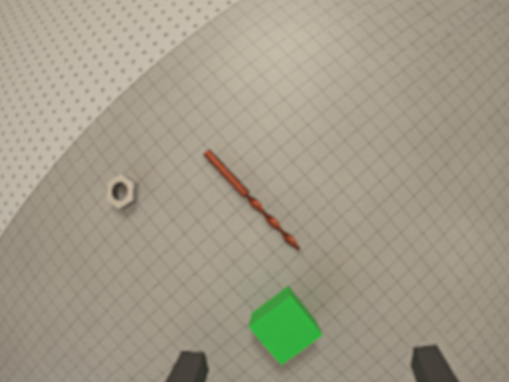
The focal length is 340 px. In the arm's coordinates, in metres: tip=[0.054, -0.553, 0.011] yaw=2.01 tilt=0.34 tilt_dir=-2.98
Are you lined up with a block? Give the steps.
Block: at (285, 325)
Going straight down, the gripper lands at: (298, 321)
Gap right in the picture ≈ -0.006 m
Gap up in the picture ≈ -0.001 m
Picture right, in the arm's axes = (cos(yaw), sin(yaw)) = (cos(2.01), sin(2.01)) = (-0.425, 0.905)
Picture up, in the arm's axes = (-sin(yaw), cos(yaw)) = (-0.905, -0.425)
Move = gap right × picture right + gap up × picture up = -0.006 × (-0.425, 0.905) + (-0.001) × (-0.905, -0.425) = (0.003, -0.005) m
Target = tip + move = (0.054, -0.553) + (0.003, -0.005) = (0.057, -0.558) m
Distance to move = √(0.003² + (-0.005)²) = 0.006 m
Lined up (within 0.02 m)? 0.006 < 0.02, so yes
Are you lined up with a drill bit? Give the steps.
Drill bit: at (250, 197)
Going straight down, the gripper lands at: (298, 321)
Gap right in the picture ≈ -0.022 m
Gap up in the picture ≈ 0.059 m
Picture right, in the arm's axes = (cos(yaw), sin(yaw)) = (cos(2.01), sin(2.01)) = (-0.425, 0.905)
Picture up, in the arm's axes = (-sin(yaw), cos(yaw)) = (-0.905, -0.425)
Move = gap right × picture right + gap up × picture up = -0.022 × (-0.425, 0.905) + 0.059 × (-0.905, -0.425) = (-0.044, -0.045) m
Target = tip + move = (0.054, -0.553) + (-0.044, -0.045) = (0.010, -0.598) m
Distance to move = √((-0.044)² + (-0.045)²) = 0.063 m
Lined up (within 0.02 m)? 0.063 ≥ 0.02, so no
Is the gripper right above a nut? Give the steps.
Nut: at (115, 187)
Going straight down, the gripper lands at: (298, 321)
Gap right in the picture ≈ -0.096 m
Gap up in the picture ≈ 0.067 m
Picture right, in the arm's axes = (cos(yaw), sin(yaw)) = (cos(2.01), sin(2.01)) = (-0.425, 0.905)
Picture up, in the arm's axes = (-sin(yaw), cos(yaw)) = (-0.905, -0.425)
Move = gap right × picture right + gap up × picture up = -0.096 × (-0.425, 0.905) + 0.067 × (-0.905, -0.425) = (-0.020, -0.115) m
Target = tip + move = (0.054, -0.553) + (-0.020, -0.115) = (0.034, -0.668) m
Distance to move = √((-0.020)² + (-0.115)²) = 0.117 m
Lined up (within 0.02 m)? 0.117 ≥ 0.02, so no
